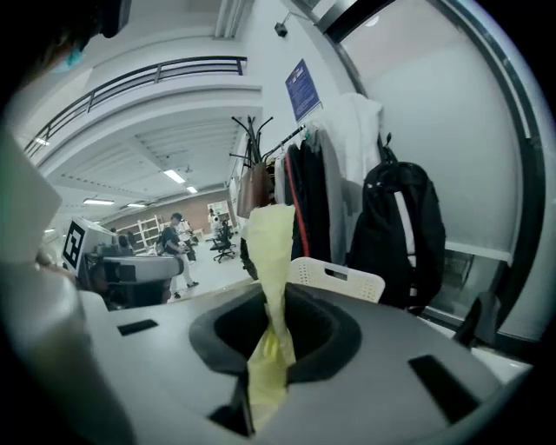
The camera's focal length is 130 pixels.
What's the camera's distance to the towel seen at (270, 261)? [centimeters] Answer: 9.6 cm
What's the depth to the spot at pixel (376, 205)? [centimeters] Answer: 34.7 cm
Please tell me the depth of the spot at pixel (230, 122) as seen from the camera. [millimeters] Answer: 1878 mm
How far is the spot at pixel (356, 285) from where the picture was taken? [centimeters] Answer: 25.9 cm
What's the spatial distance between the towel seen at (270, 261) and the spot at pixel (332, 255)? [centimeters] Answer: 52.3 cm
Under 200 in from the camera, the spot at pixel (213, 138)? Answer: yes
